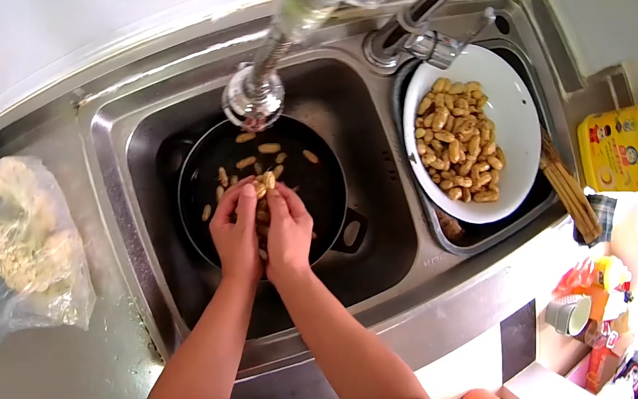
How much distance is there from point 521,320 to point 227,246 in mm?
1606

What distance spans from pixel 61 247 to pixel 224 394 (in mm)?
253

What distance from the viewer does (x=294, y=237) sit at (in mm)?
397

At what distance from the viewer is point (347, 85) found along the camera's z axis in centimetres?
47.0

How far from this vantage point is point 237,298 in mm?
376

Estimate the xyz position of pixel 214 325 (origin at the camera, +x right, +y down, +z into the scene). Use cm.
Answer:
(-11.5, 14.6, 34.9)

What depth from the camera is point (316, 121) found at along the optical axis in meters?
0.591

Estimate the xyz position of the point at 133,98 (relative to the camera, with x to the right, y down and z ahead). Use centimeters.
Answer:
(-23.5, -12.6, 36.3)

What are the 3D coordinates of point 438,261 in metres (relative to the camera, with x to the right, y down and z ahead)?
(0.179, 0.094, 0.470)

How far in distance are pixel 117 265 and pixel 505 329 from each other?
1.624 meters

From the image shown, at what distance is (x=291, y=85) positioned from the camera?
1.773 ft

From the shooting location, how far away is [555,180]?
0.479 m

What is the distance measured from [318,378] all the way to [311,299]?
165 millimetres

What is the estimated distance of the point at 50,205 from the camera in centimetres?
28.6

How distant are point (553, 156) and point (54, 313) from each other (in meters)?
0.751

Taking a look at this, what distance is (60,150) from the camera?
0.350m

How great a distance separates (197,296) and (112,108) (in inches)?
12.21

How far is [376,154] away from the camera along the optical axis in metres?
0.500
